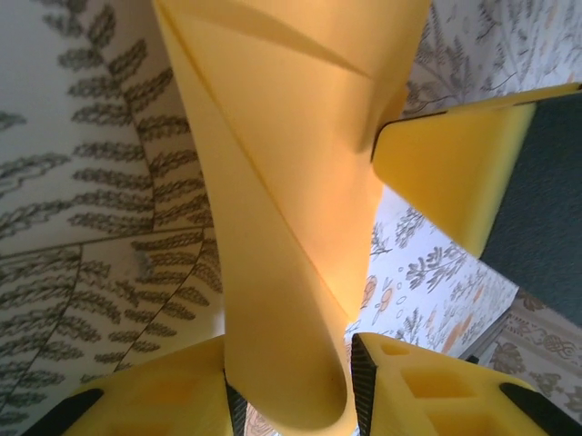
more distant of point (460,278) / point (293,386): Point (460,278)
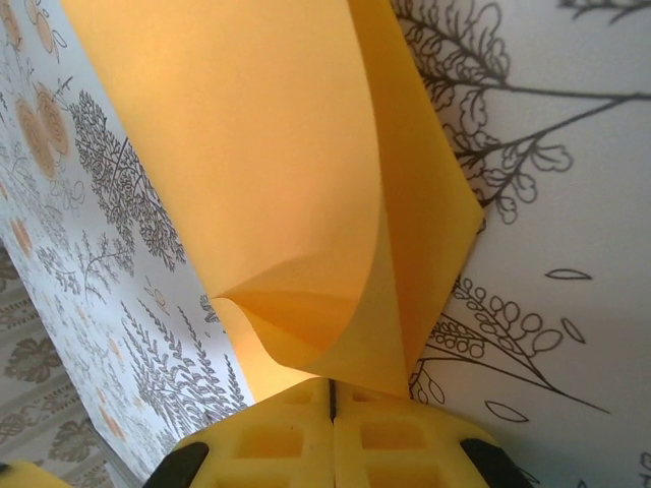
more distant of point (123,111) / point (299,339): Point (123,111)
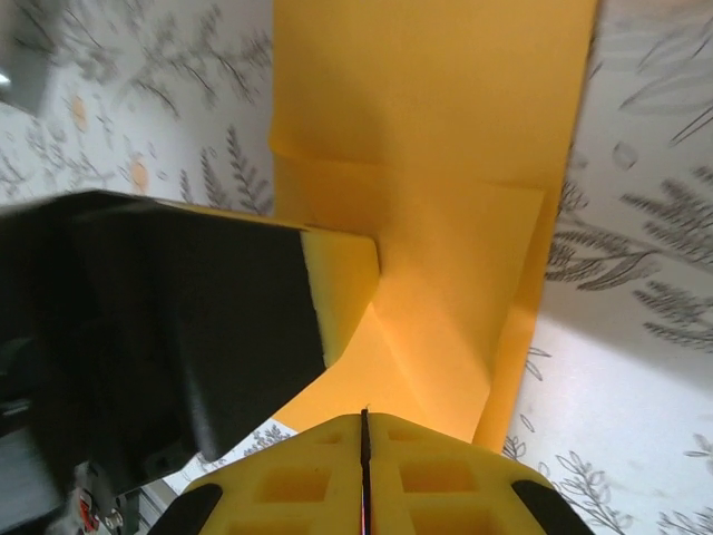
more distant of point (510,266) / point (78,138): Point (78,138)
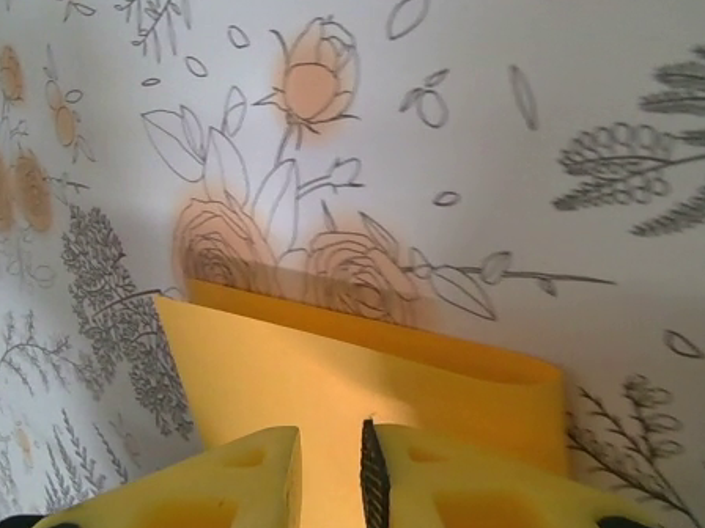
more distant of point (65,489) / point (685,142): Point (65,489)
